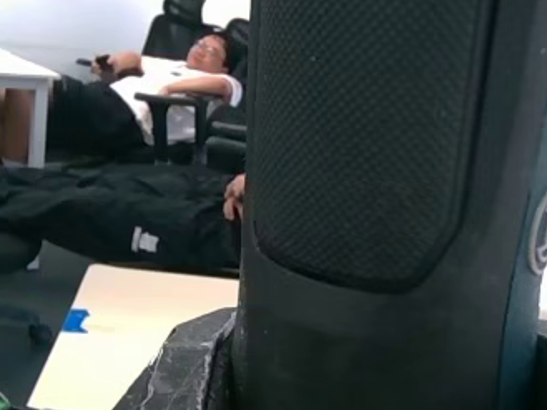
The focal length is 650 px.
| point 276,331 distance from viewpoint | 6.9 cm |
| point 406,34 distance from viewpoint | 5.8 cm |
| point 497,193 distance from viewpoint | 6.0 cm |
| point 300,332 distance from viewpoint | 6.7 cm |
| point 487,229 distance from viewpoint | 6.1 cm |
| point 288,65 distance from viewpoint | 6.3 cm |
| distance point 276,331 to point 406,34 | 3.3 cm |
